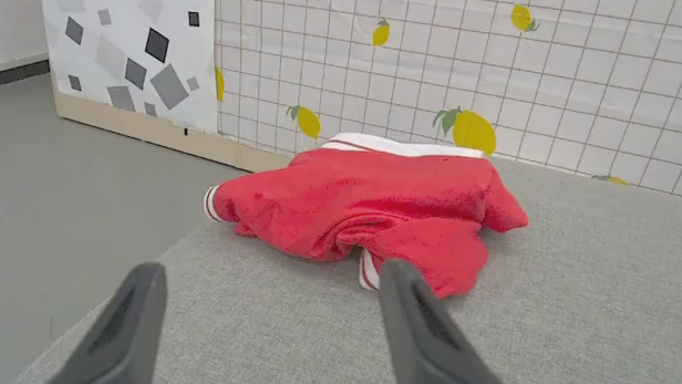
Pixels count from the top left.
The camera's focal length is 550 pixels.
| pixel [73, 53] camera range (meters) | 1.347 |
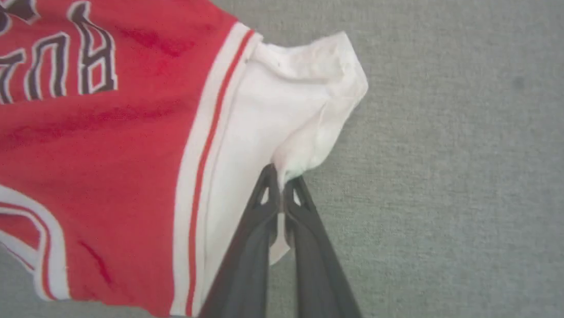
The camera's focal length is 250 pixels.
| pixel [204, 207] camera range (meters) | 0.134 |
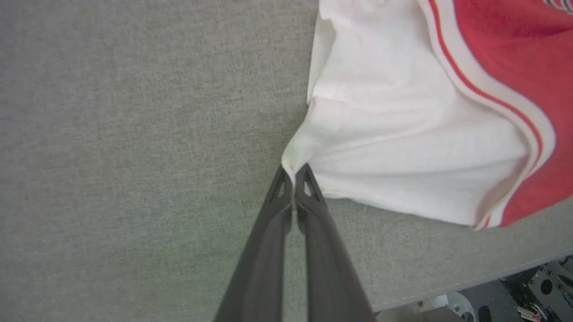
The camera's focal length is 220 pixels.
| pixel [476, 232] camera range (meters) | 0.127 |
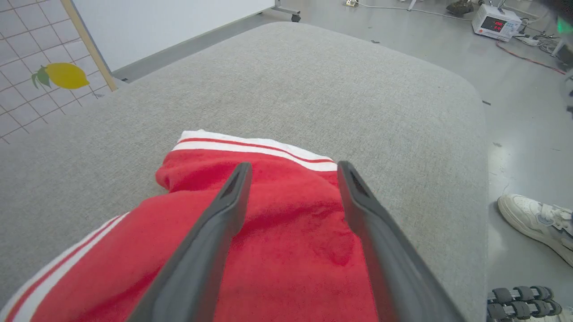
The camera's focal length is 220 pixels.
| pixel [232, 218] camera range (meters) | 0.081 |
